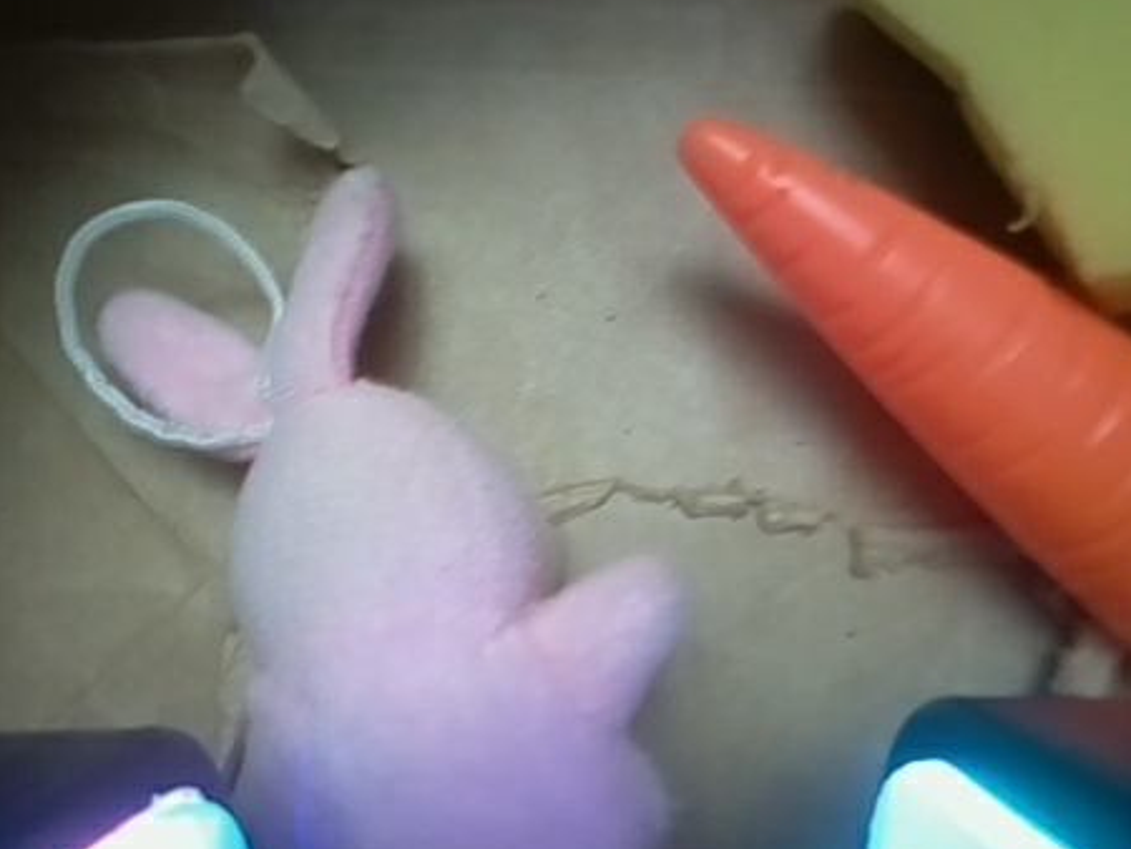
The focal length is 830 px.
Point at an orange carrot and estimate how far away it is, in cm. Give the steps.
Position in the image: (1034, 408)
Opposite edges: (936, 458), (1077, 302)
Apparent span = √((1077 − 936)² + (458 − 302)²) = 210 px
Actual span ≈ 2.3 cm
Depth = focal length × actual span / apparent span = 830 × 2.3 / 210 = 9.1 cm
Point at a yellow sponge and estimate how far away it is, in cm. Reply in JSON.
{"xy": [1122, 56], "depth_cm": 7.7}
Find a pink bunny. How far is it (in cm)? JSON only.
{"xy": [415, 697], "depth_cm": 7.9}
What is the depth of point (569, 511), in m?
0.117
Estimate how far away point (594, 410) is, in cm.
11.8
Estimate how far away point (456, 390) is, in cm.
11.8
